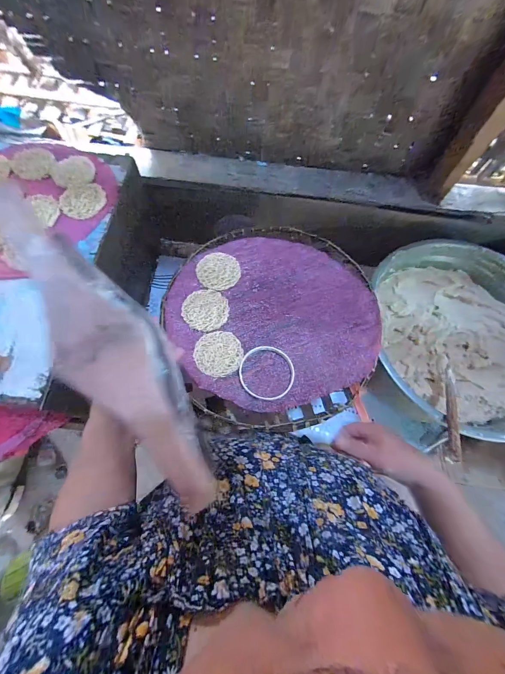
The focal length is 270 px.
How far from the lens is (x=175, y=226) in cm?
73.3

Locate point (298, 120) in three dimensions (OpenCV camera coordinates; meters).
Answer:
(0.111, -0.532, 0.703)

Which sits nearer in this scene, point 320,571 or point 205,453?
point 320,571

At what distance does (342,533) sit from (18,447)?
648 mm

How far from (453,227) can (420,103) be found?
31.7 centimetres

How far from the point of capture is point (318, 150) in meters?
0.765

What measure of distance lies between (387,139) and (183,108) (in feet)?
1.678

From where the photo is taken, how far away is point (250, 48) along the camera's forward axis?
57.9cm

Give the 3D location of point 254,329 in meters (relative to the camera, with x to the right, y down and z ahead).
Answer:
(0.002, -0.012, 0.480)

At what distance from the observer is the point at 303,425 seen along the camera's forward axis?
0.414 metres

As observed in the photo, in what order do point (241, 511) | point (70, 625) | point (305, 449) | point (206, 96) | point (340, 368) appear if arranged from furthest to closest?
1. point (206, 96)
2. point (340, 368)
3. point (305, 449)
4. point (241, 511)
5. point (70, 625)

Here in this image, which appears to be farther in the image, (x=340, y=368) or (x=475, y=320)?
(x=475, y=320)

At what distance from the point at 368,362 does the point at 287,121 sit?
0.638m

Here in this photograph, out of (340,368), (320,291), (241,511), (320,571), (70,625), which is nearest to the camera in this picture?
(70,625)

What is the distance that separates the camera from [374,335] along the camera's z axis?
0.478 metres

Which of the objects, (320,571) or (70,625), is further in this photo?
(320,571)

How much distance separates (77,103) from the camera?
31.75 inches

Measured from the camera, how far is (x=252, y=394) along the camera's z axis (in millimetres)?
429

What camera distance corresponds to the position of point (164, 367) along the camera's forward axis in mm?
250

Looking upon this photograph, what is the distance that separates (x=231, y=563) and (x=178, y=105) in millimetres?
894

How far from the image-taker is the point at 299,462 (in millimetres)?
323

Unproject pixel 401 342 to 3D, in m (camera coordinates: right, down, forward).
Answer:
(0.329, 0.015, 0.623)

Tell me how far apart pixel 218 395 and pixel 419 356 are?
0.458 meters
